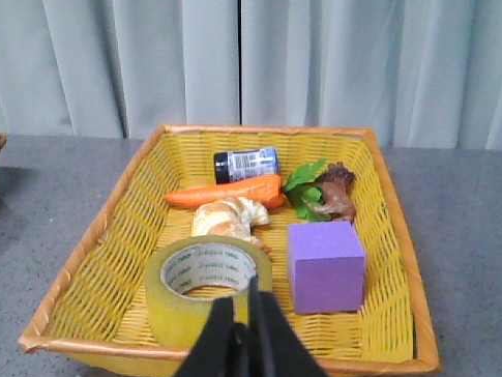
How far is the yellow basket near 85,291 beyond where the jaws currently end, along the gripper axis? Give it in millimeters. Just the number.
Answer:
279
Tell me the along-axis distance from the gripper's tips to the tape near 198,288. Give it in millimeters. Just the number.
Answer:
332
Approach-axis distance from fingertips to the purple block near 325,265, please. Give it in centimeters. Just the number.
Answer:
28.7
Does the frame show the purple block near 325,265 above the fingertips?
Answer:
yes
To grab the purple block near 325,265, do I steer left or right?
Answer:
right
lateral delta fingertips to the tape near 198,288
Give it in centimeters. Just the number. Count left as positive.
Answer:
+4.2
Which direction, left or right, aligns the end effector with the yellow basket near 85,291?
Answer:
left
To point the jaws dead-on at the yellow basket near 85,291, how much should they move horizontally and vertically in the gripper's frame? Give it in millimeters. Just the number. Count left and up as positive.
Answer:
(+133, -158)
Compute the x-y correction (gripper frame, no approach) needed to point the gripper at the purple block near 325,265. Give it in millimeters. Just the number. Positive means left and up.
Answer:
(-71, -137)
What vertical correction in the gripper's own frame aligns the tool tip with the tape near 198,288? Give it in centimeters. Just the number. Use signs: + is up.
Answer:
-18.6
